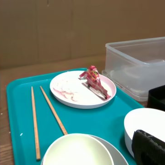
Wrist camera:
Depth-wise, along the approach, the wrapper near (x=96, y=81) lies in front of the fingers by 31.4 cm.
The horizontal offset in the image from the tool tip to the chopsticks near (x=35, y=121) is 6.0 cm left.
In this image, the wrapper near (x=96, y=81) sits on the gripper's right.
